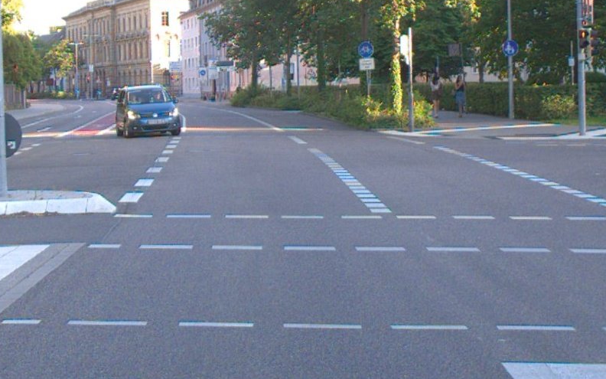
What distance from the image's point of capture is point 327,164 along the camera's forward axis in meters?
24.5

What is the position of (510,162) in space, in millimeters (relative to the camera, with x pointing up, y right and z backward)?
(523, 4143, -24825)

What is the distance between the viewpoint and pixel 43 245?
39.4ft

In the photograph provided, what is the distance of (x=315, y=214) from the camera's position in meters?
15.3

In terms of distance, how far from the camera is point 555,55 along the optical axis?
158ft

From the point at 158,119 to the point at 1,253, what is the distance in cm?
2831

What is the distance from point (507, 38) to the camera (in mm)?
47206

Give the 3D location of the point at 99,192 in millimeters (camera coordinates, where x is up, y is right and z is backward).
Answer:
(-39, -3109, -18820)

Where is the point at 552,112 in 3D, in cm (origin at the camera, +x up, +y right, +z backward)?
(265, 905, -4502)

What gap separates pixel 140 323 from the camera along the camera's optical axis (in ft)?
26.6

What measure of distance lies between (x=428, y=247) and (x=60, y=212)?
529 centimetres

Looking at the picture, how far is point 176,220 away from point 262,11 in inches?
2131

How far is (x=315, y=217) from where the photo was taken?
14.9 meters

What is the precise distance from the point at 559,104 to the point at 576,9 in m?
3.35

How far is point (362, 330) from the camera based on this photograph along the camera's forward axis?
26.3 ft

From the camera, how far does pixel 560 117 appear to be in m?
44.8
